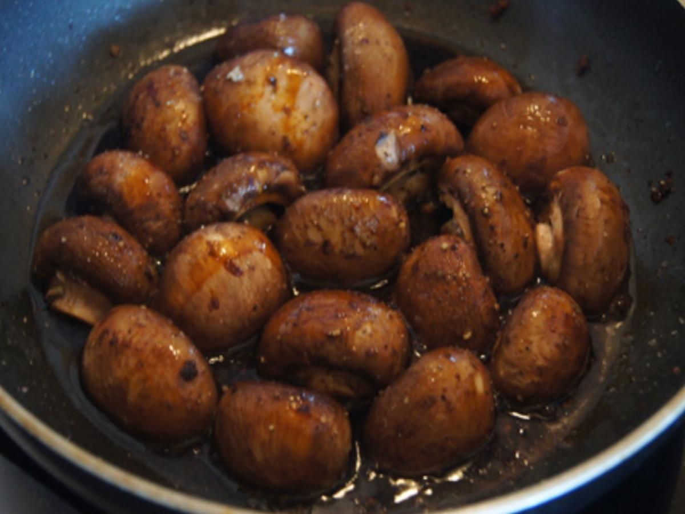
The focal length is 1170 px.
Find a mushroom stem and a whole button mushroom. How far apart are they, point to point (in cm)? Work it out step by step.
Mushroom stem: pixel (551, 243), depth ≈ 31.9 cm
Whole button mushroom: pixel (584, 237), depth ≈ 30.9 cm
Gap across the image ≈ 0.7 cm
Depth gap = 31.9 − 30.9 = 1.0 cm
Straight-line distance = √(gap across the image² + depth gap²) = √(0.7² + 1.0²) = 1.2 cm
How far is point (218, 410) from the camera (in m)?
0.287
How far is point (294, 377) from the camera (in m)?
0.293
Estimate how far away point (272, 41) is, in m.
0.369
